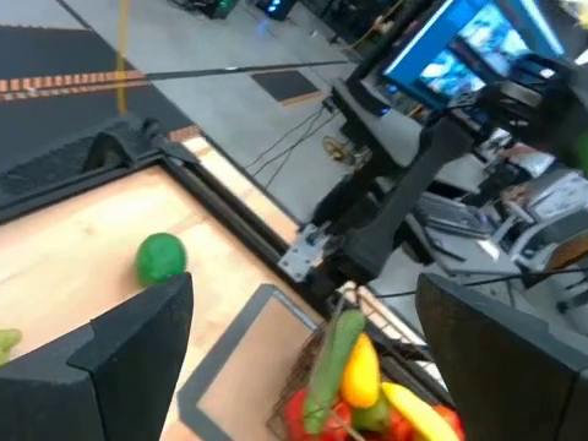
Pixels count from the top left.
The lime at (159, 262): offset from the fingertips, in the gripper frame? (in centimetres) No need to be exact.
left: 15, down: 16, forward: 35

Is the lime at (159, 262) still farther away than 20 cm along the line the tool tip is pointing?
Yes.

